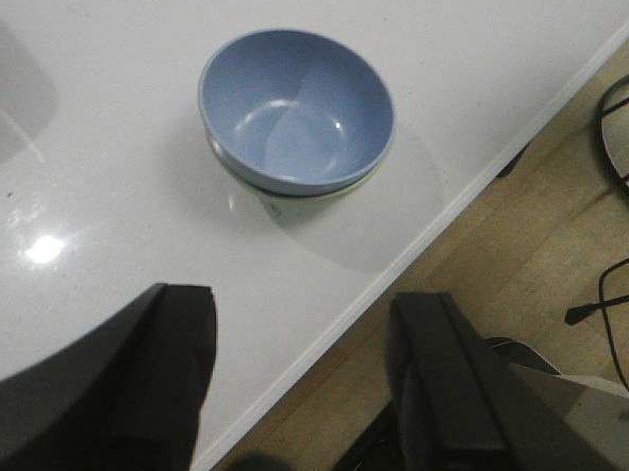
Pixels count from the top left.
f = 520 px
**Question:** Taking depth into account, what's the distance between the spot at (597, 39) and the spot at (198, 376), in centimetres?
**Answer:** about 49 cm

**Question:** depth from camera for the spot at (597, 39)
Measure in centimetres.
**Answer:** about 46 cm

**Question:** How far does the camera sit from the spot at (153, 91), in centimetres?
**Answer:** about 43 cm

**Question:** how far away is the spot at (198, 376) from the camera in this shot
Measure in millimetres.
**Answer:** about 98 mm

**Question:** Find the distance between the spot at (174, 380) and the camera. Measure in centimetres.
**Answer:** about 9 cm

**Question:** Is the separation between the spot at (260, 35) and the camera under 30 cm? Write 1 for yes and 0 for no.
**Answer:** 0

